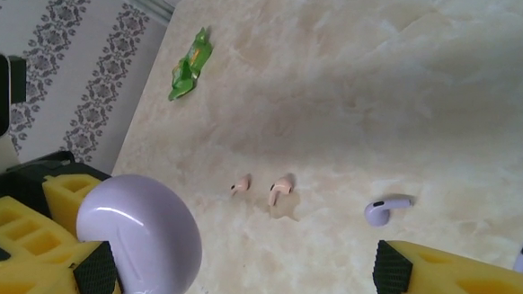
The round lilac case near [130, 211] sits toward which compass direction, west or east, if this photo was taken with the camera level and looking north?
west

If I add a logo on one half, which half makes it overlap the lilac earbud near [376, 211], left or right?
right

